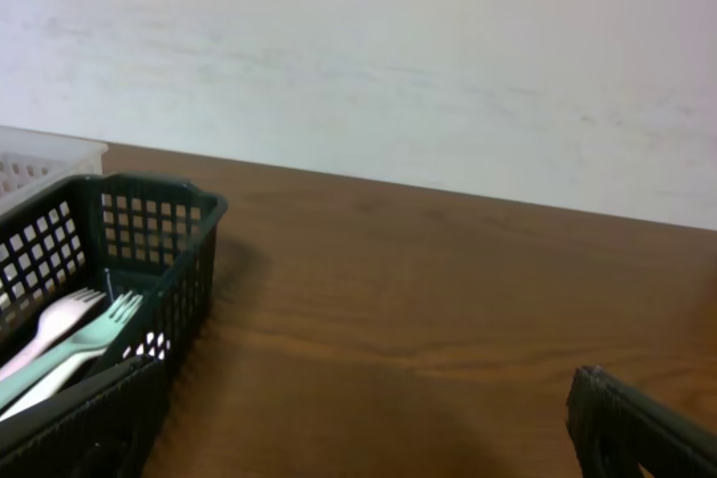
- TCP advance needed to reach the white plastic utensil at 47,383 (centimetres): 12.5
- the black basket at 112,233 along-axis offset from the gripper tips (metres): 0.251
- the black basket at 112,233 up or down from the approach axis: down
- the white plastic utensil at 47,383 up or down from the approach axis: down
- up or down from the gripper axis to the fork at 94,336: down
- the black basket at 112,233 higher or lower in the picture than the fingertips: higher
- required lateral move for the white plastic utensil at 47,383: left
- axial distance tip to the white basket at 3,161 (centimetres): 29.9
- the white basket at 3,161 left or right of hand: left
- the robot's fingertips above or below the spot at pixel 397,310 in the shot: below
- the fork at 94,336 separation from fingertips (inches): 10.8
